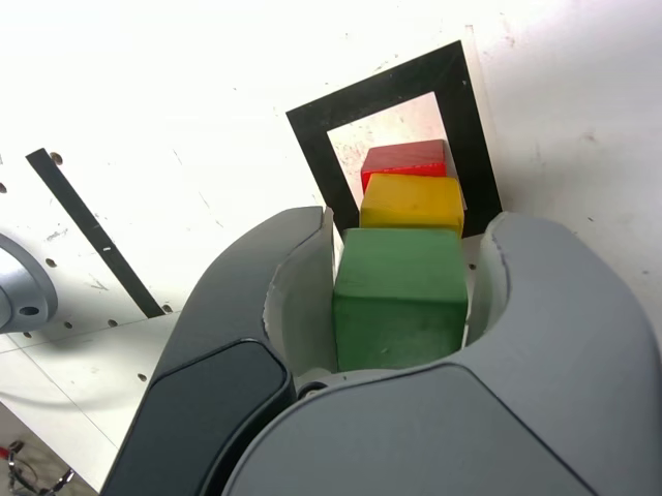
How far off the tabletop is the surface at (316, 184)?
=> 0.0 cm
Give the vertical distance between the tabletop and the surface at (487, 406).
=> 18.5 cm
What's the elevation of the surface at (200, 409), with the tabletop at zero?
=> 18.8 cm
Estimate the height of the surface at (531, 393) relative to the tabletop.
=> 18.2 cm
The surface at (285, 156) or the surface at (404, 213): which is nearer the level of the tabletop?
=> the surface at (285, 156)
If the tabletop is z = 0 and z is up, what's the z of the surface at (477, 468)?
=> 19.4 cm
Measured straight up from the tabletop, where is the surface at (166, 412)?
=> 19.0 cm
